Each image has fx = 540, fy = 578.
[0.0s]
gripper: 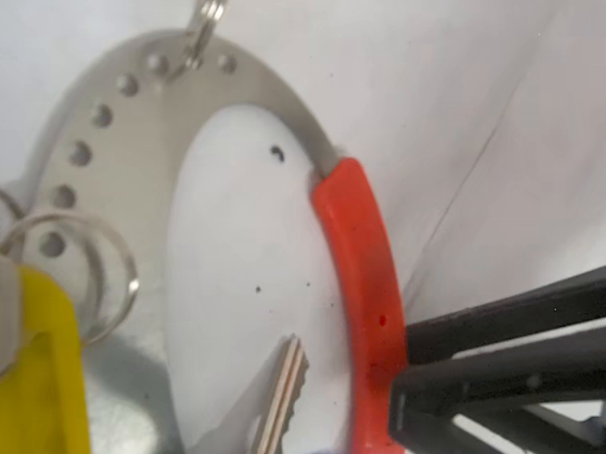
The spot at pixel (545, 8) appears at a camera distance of 22.0 cm.
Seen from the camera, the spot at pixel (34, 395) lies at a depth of 9.2 cm.
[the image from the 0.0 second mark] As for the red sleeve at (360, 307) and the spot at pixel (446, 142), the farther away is the spot at pixel (446, 142).
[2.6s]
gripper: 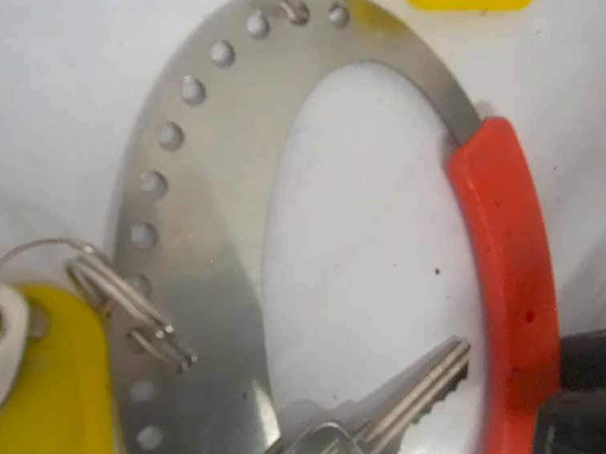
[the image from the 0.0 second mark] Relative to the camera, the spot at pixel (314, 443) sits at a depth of 13.3 cm.
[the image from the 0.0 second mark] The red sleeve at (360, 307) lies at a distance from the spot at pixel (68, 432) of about 7.4 cm.
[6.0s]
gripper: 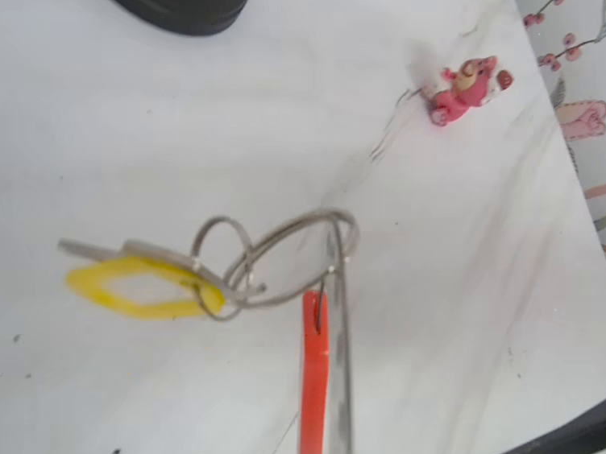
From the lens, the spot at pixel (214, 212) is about 28.2 cm away.
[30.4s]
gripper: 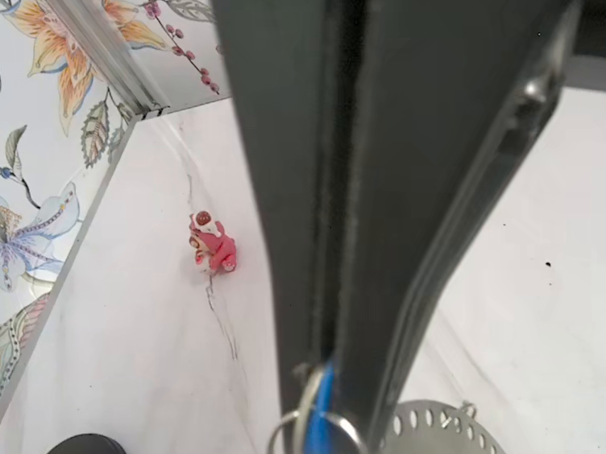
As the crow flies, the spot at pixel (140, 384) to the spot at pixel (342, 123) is 48.9 cm.
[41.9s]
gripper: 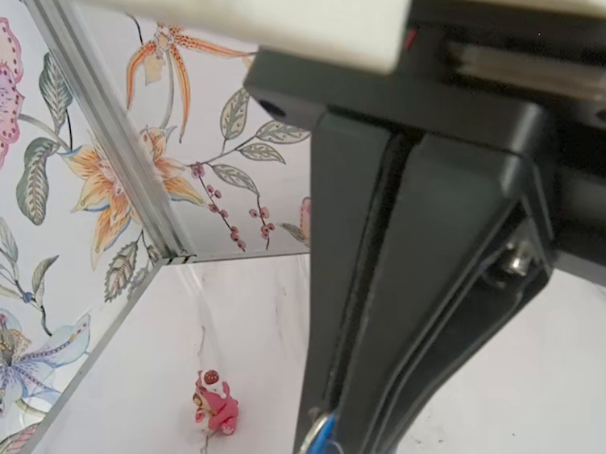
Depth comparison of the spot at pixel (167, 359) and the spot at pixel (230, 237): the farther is the spot at pixel (230, 237).
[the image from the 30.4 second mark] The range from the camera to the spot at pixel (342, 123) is 7.1 cm.
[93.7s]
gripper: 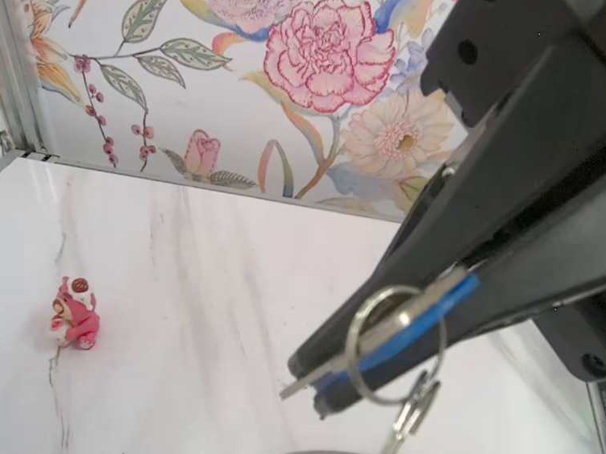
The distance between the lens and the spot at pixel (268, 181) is 78.7 cm.
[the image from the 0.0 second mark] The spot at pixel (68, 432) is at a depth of 9.2 cm.
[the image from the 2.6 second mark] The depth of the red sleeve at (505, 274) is 11.4 cm.
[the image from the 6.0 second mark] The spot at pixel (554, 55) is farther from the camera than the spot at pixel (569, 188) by 11.6 cm.
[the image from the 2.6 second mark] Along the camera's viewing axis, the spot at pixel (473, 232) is 11.6 cm out.
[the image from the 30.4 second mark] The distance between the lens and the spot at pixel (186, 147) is 71.2 cm.
